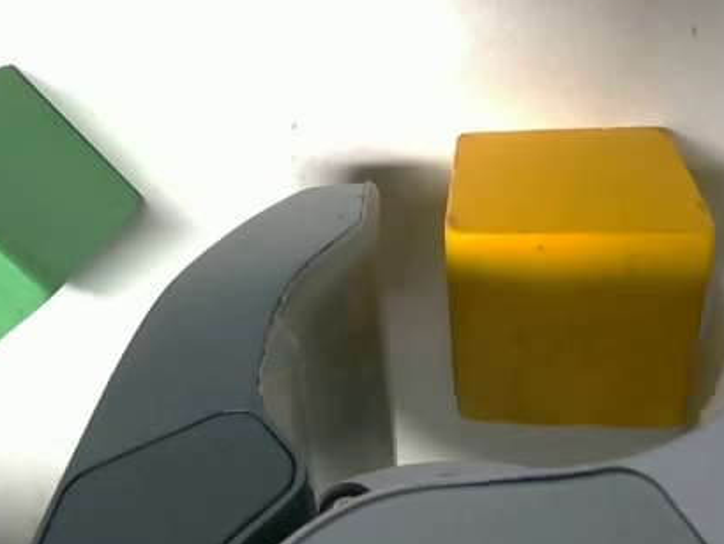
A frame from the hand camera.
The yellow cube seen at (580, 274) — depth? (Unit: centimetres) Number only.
10.3

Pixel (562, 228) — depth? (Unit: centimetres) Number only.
10.3

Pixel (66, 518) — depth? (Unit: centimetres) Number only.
6.7

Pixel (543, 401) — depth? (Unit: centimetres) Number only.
11.7

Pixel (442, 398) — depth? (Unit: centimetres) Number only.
17.9

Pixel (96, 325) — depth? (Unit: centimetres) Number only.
18.7

